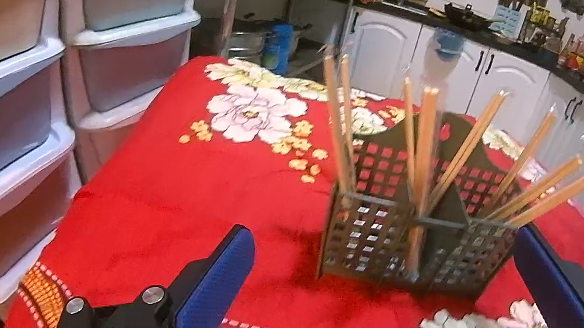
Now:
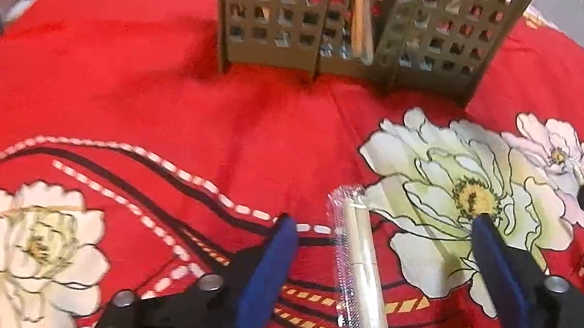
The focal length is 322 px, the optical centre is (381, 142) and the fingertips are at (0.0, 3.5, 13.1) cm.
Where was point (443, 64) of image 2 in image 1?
[462, 279]
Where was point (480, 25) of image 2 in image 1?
[487, 260]
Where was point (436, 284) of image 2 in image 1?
out of view
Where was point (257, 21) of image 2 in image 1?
[346, 256]
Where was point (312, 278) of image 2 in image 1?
out of view
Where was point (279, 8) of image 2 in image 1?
[361, 252]
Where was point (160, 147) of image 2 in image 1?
out of view
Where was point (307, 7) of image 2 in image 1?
[380, 253]
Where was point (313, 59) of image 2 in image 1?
[379, 279]
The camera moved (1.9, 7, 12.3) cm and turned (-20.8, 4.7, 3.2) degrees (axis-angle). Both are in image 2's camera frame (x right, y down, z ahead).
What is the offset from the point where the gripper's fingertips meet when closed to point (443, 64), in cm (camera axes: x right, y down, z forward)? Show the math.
Same point in image 1: (462, 279)
Lens distortion: too large to triangulate
Depth ≈ 20.1 cm
Right of the camera ≈ 4.0 cm
Down from the camera ≈ -5.0 cm
Offset = (right, down, depth) - fingertips = (4.0, -5.0, 20.1) - (0.0, 3.5, 13.1) = (4.0, -8.5, 7.0) cm
Would closing now pinch that exact spot? no
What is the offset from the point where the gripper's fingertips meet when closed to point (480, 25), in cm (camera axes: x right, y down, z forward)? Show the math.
Same point in image 1: (487, 260)
Lens distortion: too large to triangulate
Depth ≈ 17.8 cm
Right of the camera ≈ 6.0 cm
Down from the camera ≈ -7.1 cm
Offset = (right, down, depth) - fingertips = (6.0, -7.1, 17.8) - (0.0, 3.5, 13.1) = (6.0, -10.6, 4.7) cm
Would closing now pinch that exact spot? no
